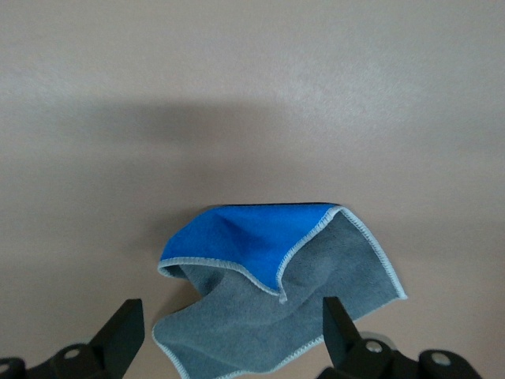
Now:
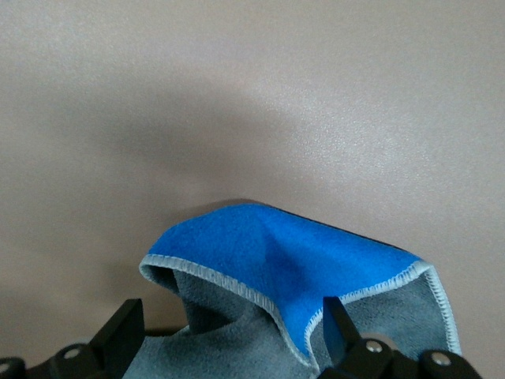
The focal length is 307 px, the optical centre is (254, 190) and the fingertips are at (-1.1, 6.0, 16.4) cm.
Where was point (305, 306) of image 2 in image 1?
[272, 260]
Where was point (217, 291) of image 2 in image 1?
[207, 269]
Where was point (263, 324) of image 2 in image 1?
[239, 279]
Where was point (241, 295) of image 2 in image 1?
[218, 266]
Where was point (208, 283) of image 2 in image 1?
[199, 265]
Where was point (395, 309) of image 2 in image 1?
[330, 242]
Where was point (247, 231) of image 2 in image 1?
[212, 227]
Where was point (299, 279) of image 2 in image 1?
[261, 244]
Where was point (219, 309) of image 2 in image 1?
[213, 279]
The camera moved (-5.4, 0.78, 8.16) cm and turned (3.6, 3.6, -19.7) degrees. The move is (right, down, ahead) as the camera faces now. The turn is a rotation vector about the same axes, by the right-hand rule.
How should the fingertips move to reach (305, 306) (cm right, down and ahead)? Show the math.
Match in image 1: (272, 260)
Lens distortion: small
Corrected for the turn = (272, 260) rotated by (-3.6, -3.6, 19.7) degrees = (225, 279)
Parallax in x = 225 - 305 = -80 px
Pixels from centre = 225 - 254 = -29 px
Depth = (focal length × move right - pixels from centre × move ahead) / parallax = (307 × (-5.4) - (-29) × 8.16) / (-80) = (-1657.8 - (-236.64)) / (-80) = -1421.16 / (-80) = 17.8 cm
Right of the camera = (x - centre x) × depth / focal length = (305 - 254) × 17.8 / 307 = 3.0 cm
Down from the camera = (y - centre y) × depth / focal length = (306 - 190) × 17.8 / 307 = 6.7 cm
Offset = (right, down, depth) - fingertips = (3.0, 6.7, 17.8) - (-1.1, 6.0, 16.4) = (4.1, 0.7, 1.4) cm
Is that point where the fingertips would close? maybe
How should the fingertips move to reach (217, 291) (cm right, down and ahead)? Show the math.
Match in image 1: (207, 269)
Lens distortion: small
Corrected for the turn = (207, 269) rotated by (-3.6, -3.6, 19.7) degrees = (158, 266)
Parallax in x = 158 - 217 = -59 px
Pixels from centre = 158 - 254 = -96 px
Depth = (focal length × move right - pixels from centre × move ahead) / parallax = (307 × (-5.4) - (-96) × 8.16) / (-59) = (-1657.8 - (-783.36)) / (-59) = -874.44 / (-59) = 14.8 cm
Right of the camera = (x - centre x) × depth / focal length = (217 - 254) × 14.8 / 307 = -1.8 cm
Down from the camera = (y - centre y) × depth / focal length = (291 - 190) × 14.8 / 307 = 4.9 cm
Offset = (right, down, depth) - fingertips = (-1.8, 4.9, 14.8) - (-1.1, 6.0, 16.4) = (-0.7, -1.1, -1.6) cm
Is that point where the fingertips would close? maybe
